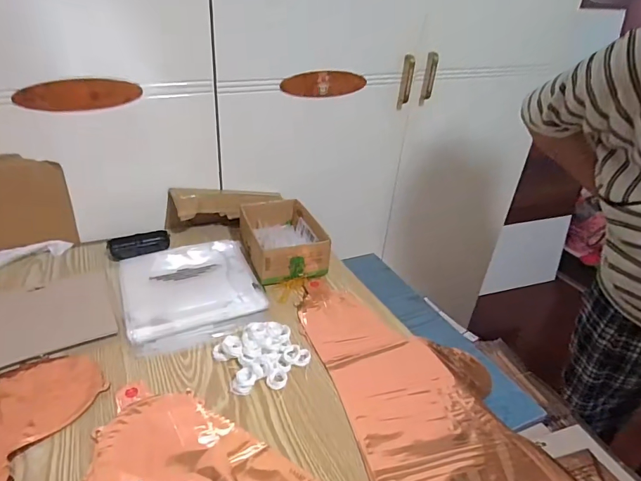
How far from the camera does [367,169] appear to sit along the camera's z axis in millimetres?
1078

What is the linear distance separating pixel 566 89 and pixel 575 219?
1.809 m

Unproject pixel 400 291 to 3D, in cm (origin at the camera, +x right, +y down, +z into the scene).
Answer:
(13.7, 9.0, 73.0)

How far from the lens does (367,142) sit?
1048 millimetres

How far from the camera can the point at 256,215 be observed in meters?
0.823

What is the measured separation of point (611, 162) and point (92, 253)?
1.001 meters

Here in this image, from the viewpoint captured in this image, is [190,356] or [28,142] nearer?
[190,356]

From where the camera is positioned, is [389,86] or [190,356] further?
[389,86]

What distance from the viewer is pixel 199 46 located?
72.6cm

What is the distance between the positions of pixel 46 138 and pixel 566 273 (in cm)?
244.6

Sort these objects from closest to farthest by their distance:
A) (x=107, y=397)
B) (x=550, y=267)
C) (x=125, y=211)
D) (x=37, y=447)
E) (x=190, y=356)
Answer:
(x=37, y=447), (x=107, y=397), (x=190, y=356), (x=125, y=211), (x=550, y=267)

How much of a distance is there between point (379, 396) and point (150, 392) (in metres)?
0.287

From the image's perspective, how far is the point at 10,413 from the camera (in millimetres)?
439

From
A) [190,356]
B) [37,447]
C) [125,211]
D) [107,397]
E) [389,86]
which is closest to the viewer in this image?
[37,447]

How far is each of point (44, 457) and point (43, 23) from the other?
2.060ft

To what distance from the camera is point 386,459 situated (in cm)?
44.9

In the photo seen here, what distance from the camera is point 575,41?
1.173m

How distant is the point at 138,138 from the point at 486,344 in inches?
34.83

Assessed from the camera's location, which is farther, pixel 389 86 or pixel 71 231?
pixel 389 86

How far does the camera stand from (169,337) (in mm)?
566

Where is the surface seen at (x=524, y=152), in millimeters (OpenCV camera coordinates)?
(619, -268, 1311)

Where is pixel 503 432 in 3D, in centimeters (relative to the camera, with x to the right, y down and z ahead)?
(21.2, 22.5, 49.8)

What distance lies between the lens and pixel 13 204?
0.732 m
